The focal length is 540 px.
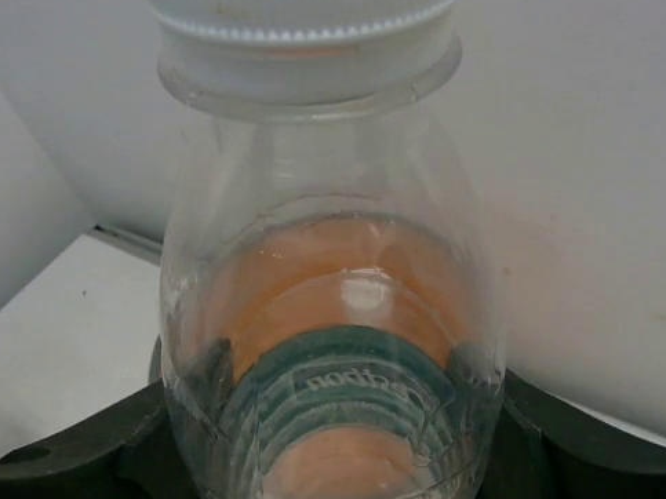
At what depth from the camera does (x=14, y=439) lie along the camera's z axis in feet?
2.136

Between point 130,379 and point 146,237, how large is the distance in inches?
12.06

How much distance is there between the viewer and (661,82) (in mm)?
322

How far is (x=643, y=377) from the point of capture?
499 mm

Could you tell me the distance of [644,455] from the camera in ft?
0.225

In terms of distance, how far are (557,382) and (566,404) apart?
537mm

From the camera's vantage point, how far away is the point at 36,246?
0.938 m

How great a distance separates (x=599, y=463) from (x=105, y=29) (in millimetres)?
644

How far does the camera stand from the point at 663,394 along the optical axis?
50.0 centimetres

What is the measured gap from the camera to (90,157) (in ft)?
2.713

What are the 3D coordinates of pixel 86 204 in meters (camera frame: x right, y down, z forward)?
(-0.435, -0.078, 0.972)

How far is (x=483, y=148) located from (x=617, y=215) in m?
0.112

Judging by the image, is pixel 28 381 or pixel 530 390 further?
pixel 28 381

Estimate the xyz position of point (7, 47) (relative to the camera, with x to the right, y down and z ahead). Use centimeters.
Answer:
(-42.5, -26.4, 72.9)

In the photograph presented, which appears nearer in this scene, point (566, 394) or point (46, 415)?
point (566, 394)

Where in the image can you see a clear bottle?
(326, 350)

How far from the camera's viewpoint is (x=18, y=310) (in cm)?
80.0
